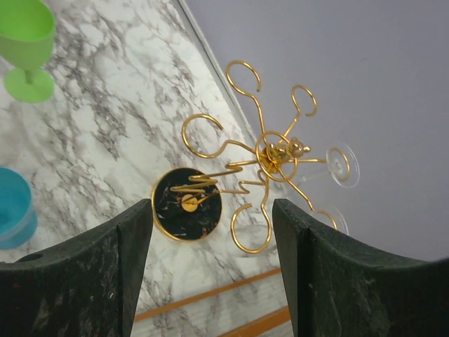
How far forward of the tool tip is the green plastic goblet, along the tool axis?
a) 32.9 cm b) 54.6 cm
a) 32.9 cm
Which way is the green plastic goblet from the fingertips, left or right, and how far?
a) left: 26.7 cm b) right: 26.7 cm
a) left: 26.7 cm
